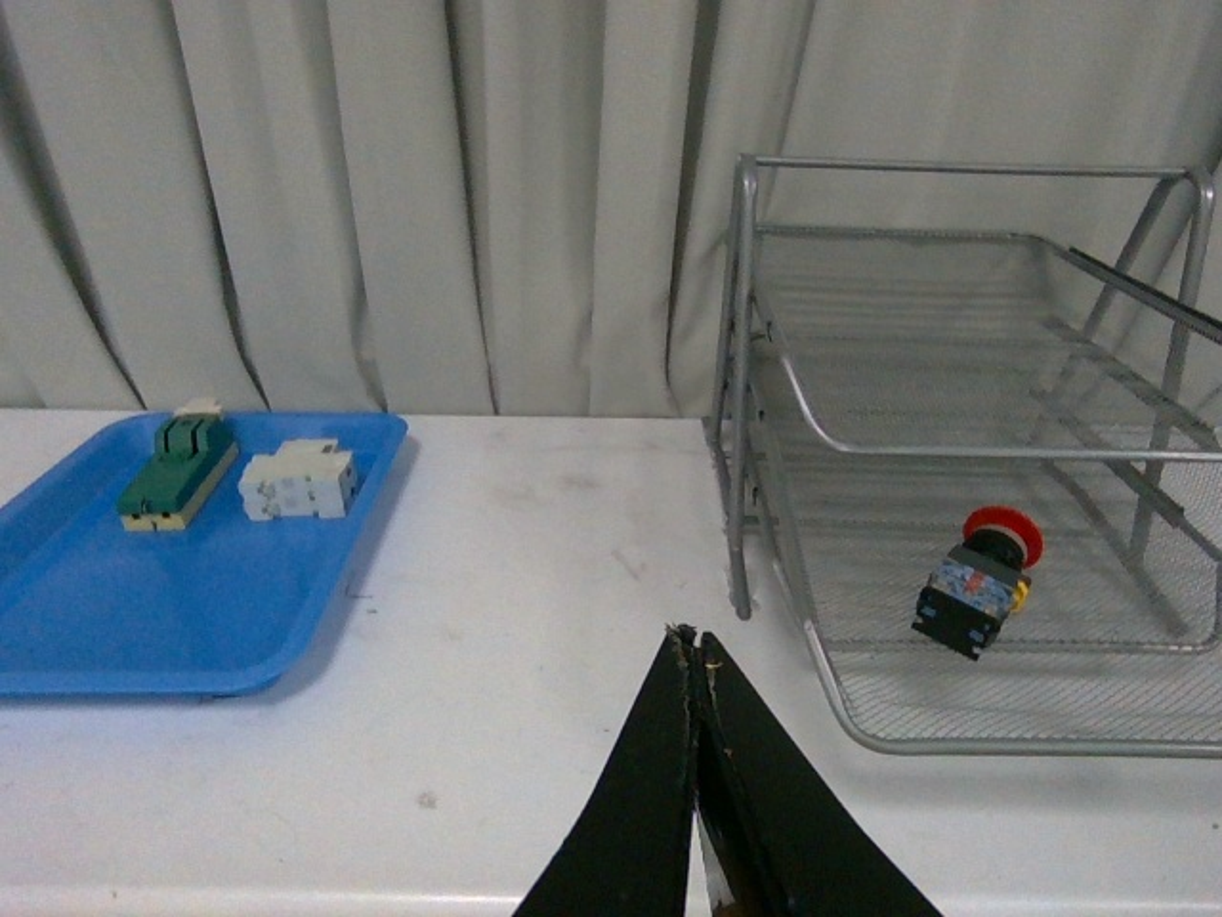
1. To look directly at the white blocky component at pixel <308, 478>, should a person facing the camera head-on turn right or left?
right
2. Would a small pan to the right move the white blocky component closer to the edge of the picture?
yes
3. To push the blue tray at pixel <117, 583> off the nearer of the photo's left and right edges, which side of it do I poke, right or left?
right
